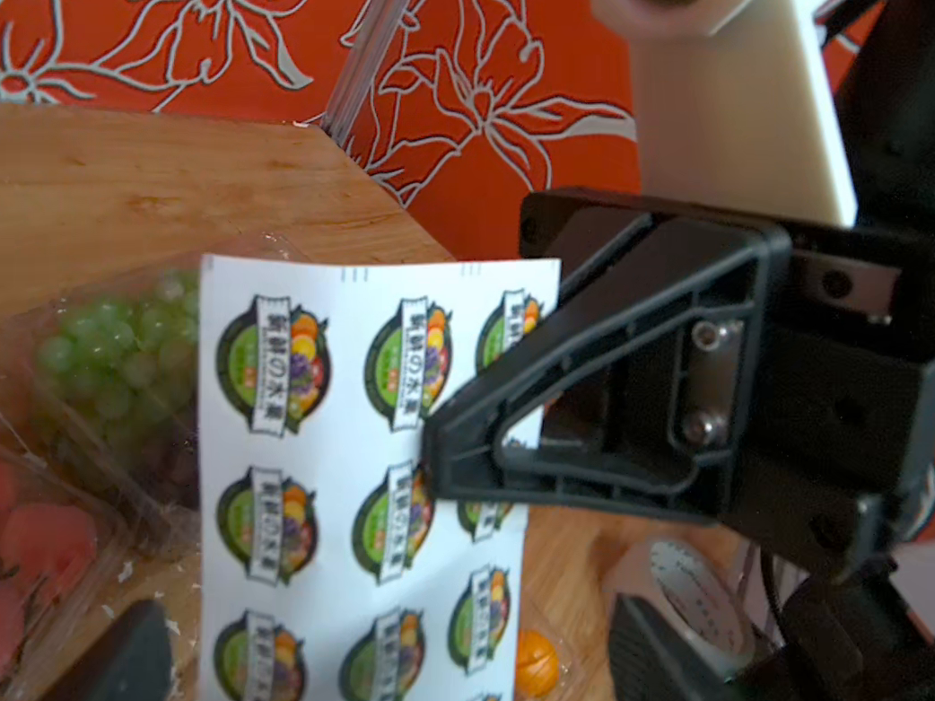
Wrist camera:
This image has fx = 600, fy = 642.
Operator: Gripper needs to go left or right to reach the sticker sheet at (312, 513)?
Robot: Left!
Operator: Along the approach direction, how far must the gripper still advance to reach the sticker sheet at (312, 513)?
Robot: 0.021 metres in the pointing direction.
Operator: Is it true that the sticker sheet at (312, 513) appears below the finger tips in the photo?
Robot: No.
